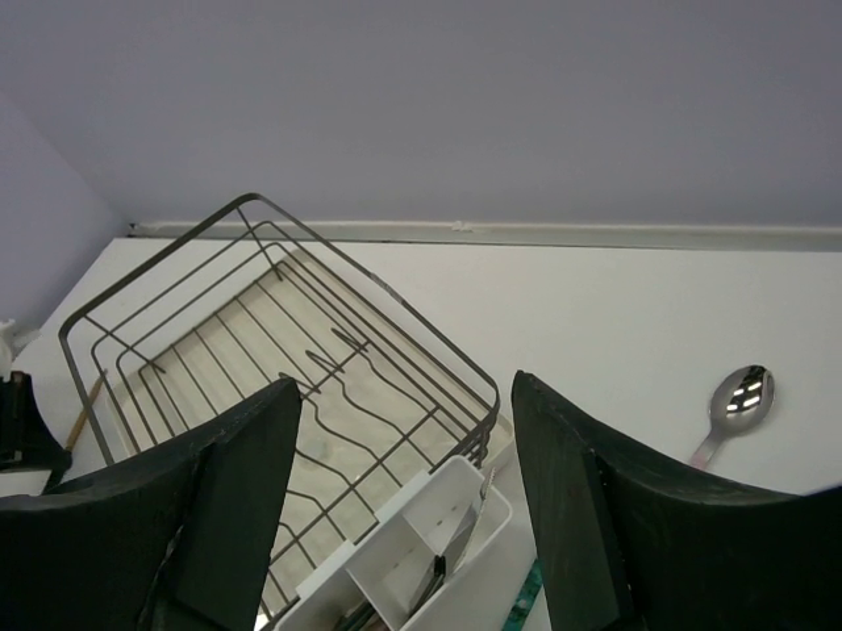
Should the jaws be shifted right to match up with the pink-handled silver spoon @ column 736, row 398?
Yes.

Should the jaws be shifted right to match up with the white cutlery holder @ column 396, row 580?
No.

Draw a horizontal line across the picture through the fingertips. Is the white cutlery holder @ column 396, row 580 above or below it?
Below.

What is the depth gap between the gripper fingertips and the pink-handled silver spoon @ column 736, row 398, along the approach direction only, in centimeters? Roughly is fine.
14

